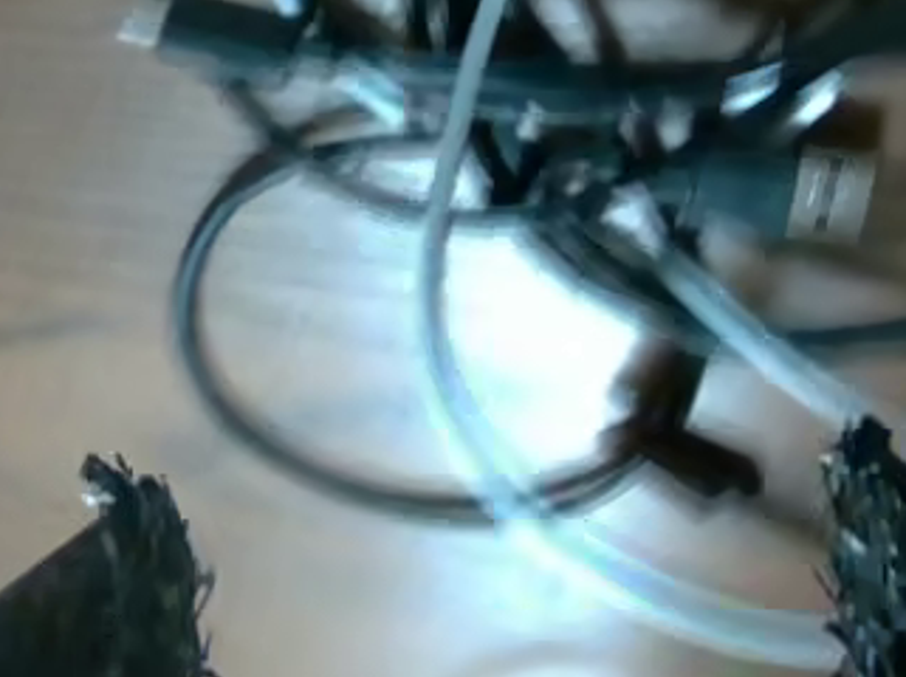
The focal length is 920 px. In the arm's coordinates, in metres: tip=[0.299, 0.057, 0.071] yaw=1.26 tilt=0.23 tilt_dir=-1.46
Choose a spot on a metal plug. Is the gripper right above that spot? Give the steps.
Metal plug: at (802, 193)
Going straight down, the gripper lands at: (573, 213)
Offset right in the image ≈ 0.037 m
Offset up in the image ≈ 0.007 m
Image right, in the arm's axes = (cos(yaw), sin(yaw)) = (cos(1.26), sin(1.26)) = (0.306, 0.952)
Image up, in the arm's axes = (-sin(yaw), cos(yaw)) = (-0.952, 0.306)
Move = offset right × image right + offset up × image up = 0.037 × (0.306, 0.952) + 0.007 × (-0.952, 0.306) = (0.005, 0.037) m
New position = tip + move = (0.299, 0.057) + (0.005, 0.037) = (0.304, 0.094) m
Length of the move = √(0.005² + 0.037²) = 0.037 m
Lined up (within 0.02 m)? 0.037 ≥ 0.02, so no
